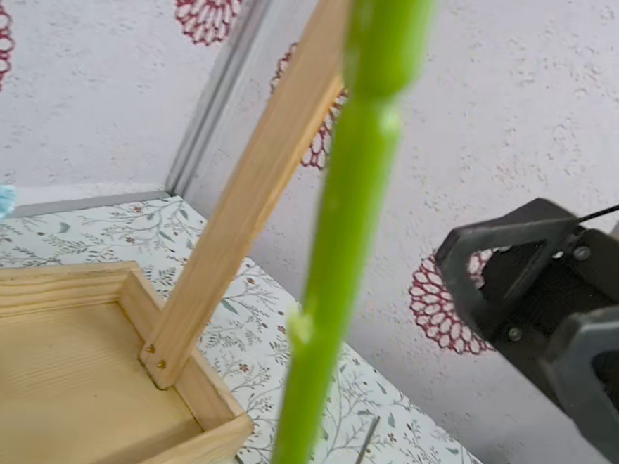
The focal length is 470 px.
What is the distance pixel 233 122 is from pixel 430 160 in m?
0.362

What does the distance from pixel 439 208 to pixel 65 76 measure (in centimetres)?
54.9

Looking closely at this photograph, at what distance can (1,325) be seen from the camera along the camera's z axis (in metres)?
0.428

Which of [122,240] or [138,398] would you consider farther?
[122,240]

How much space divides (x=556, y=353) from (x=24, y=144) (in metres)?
0.631

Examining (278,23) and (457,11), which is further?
(278,23)

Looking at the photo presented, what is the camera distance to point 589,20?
64.2 centimetres

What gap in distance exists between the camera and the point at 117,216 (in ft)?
2.252

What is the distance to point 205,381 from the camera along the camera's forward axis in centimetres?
46.2

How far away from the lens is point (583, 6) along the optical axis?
2.113 feet

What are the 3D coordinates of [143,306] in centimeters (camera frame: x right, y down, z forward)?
(-18.9, 8.0, 52.0)

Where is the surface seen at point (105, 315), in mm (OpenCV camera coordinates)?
(-230, 88, 512)

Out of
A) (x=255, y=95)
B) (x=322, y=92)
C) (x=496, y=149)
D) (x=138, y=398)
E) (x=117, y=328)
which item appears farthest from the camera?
(x=255, y=95)

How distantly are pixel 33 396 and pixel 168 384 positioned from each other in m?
0.126

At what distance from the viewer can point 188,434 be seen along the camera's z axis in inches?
17.50

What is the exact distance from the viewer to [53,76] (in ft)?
1.883

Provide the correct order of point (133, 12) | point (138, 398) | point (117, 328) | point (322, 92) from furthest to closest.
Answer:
point (133, 12) → point (117, 328) → point (138, 398) → point (322, 92)

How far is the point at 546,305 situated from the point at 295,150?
22.7 centimetres

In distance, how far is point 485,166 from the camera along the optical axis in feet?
2.335

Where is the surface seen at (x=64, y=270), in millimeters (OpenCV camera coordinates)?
(-250, 37, 466)

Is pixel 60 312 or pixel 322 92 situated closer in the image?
pixel 322 92

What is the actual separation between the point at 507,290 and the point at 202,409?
346mm

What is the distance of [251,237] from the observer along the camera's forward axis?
0.415 metres
